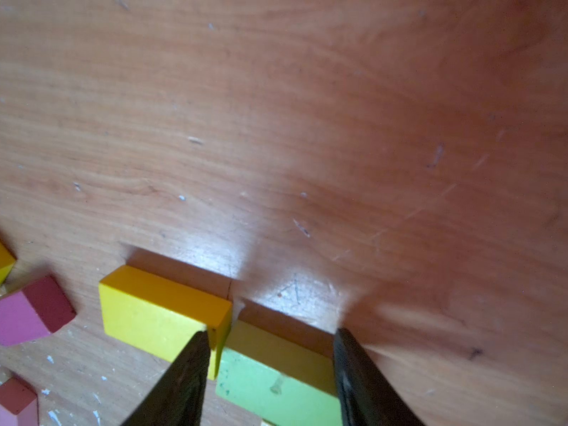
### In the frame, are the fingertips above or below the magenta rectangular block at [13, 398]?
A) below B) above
B) above

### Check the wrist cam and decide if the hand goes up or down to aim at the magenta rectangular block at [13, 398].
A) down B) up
A) down

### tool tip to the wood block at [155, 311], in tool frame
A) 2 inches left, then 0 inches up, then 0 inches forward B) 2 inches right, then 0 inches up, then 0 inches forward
A) 2 inches left, then 0 inches up, then 0 inches forward

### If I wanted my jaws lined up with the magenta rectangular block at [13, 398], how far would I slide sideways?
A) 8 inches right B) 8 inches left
B) 8 inches left

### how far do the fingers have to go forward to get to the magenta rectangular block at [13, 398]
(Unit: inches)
2 inches

